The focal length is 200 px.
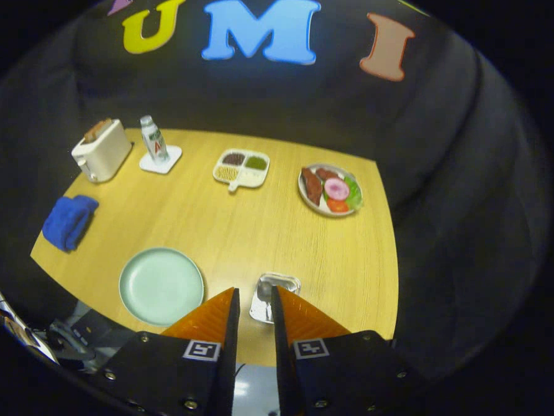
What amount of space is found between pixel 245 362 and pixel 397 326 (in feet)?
1.261

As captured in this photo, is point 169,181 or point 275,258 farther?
point 169,181

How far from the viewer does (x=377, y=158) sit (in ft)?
2.259

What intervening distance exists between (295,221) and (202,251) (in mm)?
247

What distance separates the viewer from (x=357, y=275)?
0.440 meters

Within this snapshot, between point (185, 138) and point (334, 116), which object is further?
point (185, 138)

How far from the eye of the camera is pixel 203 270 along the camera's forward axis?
0.406 m

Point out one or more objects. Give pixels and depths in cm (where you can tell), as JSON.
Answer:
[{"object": "bottle", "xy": [154, 140], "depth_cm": 49.6}, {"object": "divided dish", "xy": [242, 168], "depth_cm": 60.4}, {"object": "wire cutlery holder", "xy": [284, 283]}, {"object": "wooden table", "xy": [234, 228], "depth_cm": 48.5}, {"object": "pale green plate", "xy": [160, 285], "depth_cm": 36.3}, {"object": "white toaster", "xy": [101, 149], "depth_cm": 44.5}]

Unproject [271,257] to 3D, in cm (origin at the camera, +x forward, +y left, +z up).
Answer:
(44.9, 1.2, -12.7)

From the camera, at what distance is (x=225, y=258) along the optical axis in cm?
43.3

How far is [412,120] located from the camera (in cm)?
50.4

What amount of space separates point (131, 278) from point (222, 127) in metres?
0.660

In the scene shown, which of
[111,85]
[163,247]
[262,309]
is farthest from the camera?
[111,85]

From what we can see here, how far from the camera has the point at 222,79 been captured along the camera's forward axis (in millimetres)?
516

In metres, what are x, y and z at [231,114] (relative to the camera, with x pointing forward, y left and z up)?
(0.644, 0.150, 0.383)

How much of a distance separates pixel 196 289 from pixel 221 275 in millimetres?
66

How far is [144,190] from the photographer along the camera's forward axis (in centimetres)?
52.5

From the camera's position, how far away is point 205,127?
27.77 inches
